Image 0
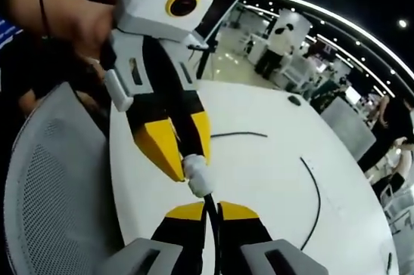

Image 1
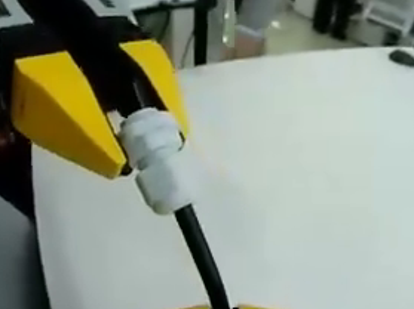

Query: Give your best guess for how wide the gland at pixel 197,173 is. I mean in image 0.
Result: 1.8 centimetres
